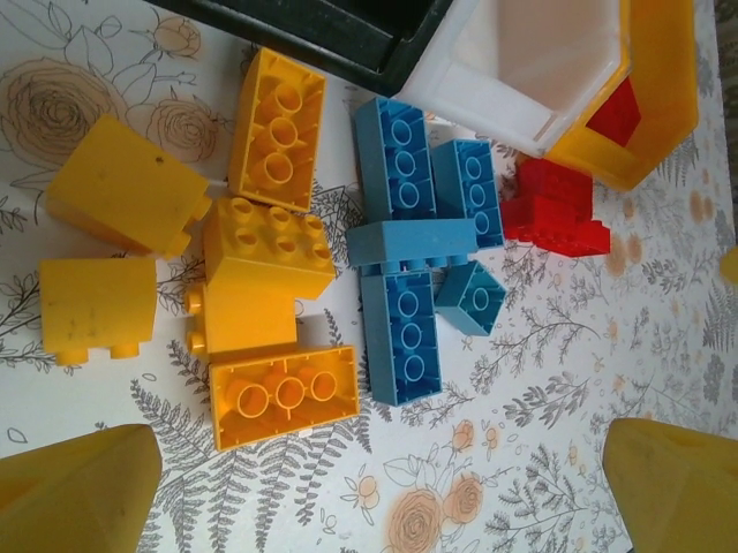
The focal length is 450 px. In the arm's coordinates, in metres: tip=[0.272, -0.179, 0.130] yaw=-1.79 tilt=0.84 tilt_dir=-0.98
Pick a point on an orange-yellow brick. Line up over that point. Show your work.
Orange-yellow brick: at (262, 247)
Going straight down, the gripper lands at: (225, 393)
Gap right in the picture ≈ 0.008 m
Gap up in the picture ≈ 0.056 m
Picture right, in the arm's axes = (cos(yaw), sin(yaw)) = (cos(-1.79), sin(-1.79)) = (-0.217, -0.976)
Picture up, in the arm's axes = (-sin(yaw), cos(yaw)) = (0.976, -0.217)
Move = gap right × picture right + gap up × picture up = 0.008 × (-0.217, -0.976) + 0.056 × (0.976, -0.217) = (0.053, -0.020) m
New position = tip + move = (0.272, -0.179) + (0.053, -0.020) = (0.325, -0.199) m
Distance to move = √(0.053² + (-0.020)²) = 0.057 m
Lined up already (within 0.02 m)? 0.057 ≥ 0.02, so no
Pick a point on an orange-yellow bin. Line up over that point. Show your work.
Orange-yellow bin: at (662, 23)
Going straight down, the gripper lands at: (225, 393)
Gap right in the picture ≈ 0.305 m
Gap up in the picture ≈ 0.252 m
Picture right, in the arm's axes = (cos(yaw), sin(yaw)) = (cos(-1.79), sin(-1.79)) = (-0.217, -0.976)
Picture up, in the arm's axes = (-sin(yaw), cos(yaw)) = (0.976, -0.217)
Move = gap right × picture right + gap up × picture up = 0.305 × (-0.217, -0.976) + 0.252 × (0.976, -0.217) = (0.180, -0.352) m
New position = tip + move = (0.272, -0.179) + (0.180, -0.352) = (0.452, -0.531) m
Distance to move = √(0.180² + (-0.352)²) = 0.395 m
Lined up already (within 0.02 m)? 0.395 ≥ 0.02, so no
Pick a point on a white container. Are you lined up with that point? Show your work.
White container: at (511, 69)
Going straight down, the gripper lands at: (225, 393)
Gap right in the picture ≈ 0.194 m
Gap up in the picture ≈ 0.203 m
Picture right, in the arm's axes = (cos(yaw), sin(yaw)) = (cos(-1.79), sin(-1.79)) = (-0.217, -0.976)
Picture up, in the arm's axes = (-sin(yaw), cos(yaw)) = (0.976, -0.217)
Move = gap right × picture right + gap up × picture up = 0.194 × (-0.217, -0.976) + 0.203 × (0.976, -0.217) = (0.156, -0.233) m
New position = tip + move = (0.272, -0.179) + (0.156, -0.233) = (0.428, -0.412) m
Distance to move = √(0.156² + (-0.233)²) = 0.280 m
Lined up (within 0.02 m)? 0.280 ≥ 0.02, so no
